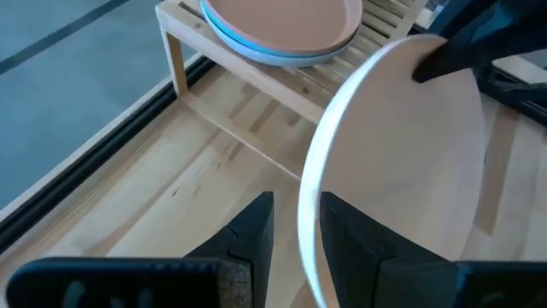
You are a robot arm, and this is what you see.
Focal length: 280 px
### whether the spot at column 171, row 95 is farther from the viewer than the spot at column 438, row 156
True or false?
True

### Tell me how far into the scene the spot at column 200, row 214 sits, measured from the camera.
38.0cm

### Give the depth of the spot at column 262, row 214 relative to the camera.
8.2cm

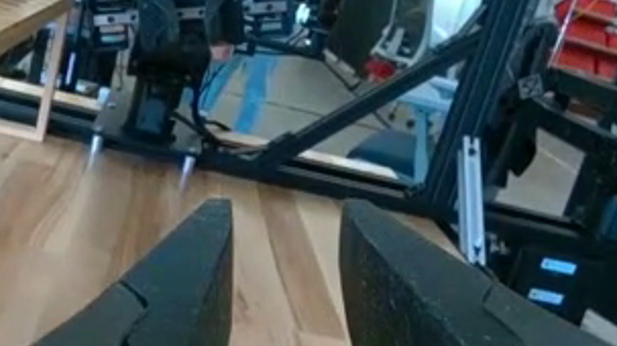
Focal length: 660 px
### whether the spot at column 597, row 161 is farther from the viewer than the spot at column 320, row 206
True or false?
True

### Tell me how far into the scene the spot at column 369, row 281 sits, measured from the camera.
9.3cm

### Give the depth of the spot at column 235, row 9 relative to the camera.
60.4cm

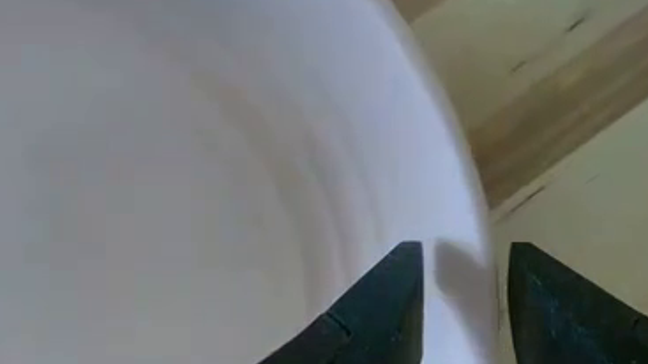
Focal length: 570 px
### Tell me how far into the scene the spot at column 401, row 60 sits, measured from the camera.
10.5cm

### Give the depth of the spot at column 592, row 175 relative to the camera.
12.3cm

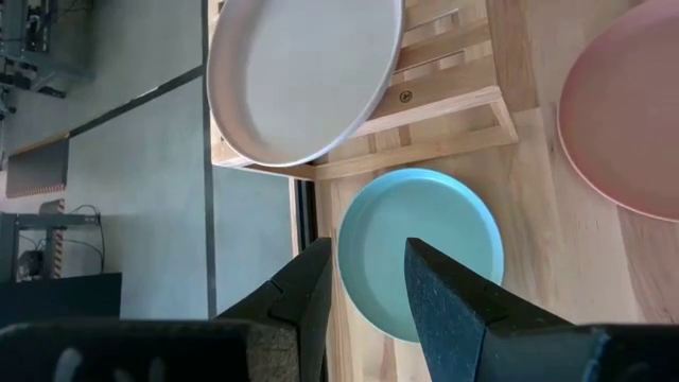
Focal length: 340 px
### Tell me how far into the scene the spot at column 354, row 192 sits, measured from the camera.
43.7cm

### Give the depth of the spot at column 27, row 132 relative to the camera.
354.5cm

